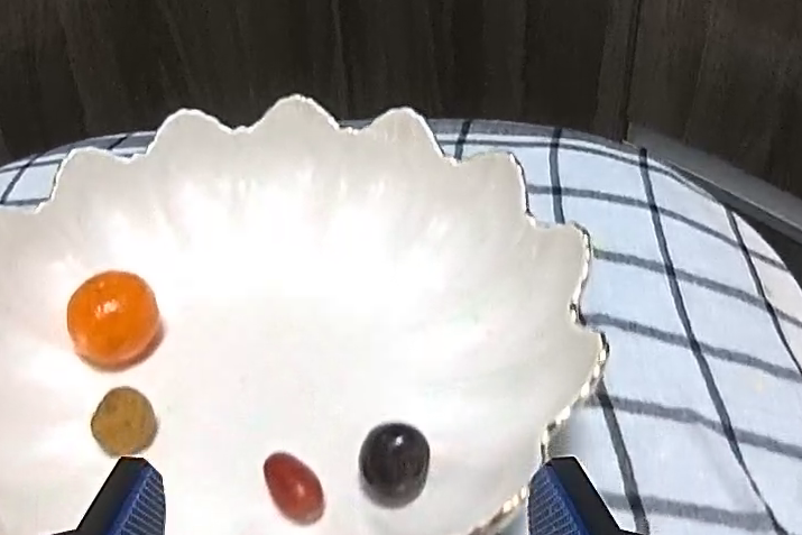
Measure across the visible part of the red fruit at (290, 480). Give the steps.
Physical size ~ 3.0 cm
Edges: (276, 452), (312, 524)
Size in the image = sqrt((312 - 276)**2 + (524 - 452)**2) = 80 px
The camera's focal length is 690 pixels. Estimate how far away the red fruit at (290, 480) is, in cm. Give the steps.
Distance from the camera = focal length * physical size / size in the image = 690 * 3.0 / 80 = 25.9 cm
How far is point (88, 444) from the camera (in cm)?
28.0
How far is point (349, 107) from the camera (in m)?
0.878
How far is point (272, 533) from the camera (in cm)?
24.5
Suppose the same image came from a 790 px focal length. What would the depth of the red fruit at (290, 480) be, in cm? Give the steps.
Distance from the camera = focal length * physical size / size in the image = 790 * 3.0 / 80 = 29.6 cm
